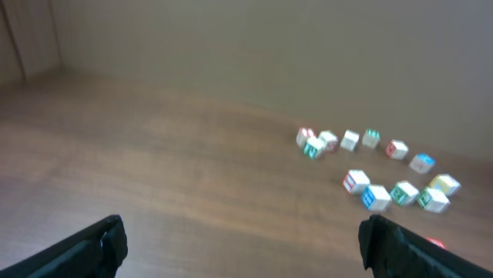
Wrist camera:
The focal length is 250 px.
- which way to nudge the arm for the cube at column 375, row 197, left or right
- Right.
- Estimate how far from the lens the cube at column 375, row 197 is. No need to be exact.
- Roughly 16 in.
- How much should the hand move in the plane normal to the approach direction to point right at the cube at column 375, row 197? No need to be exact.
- Right by 8 in and down by 8 in.
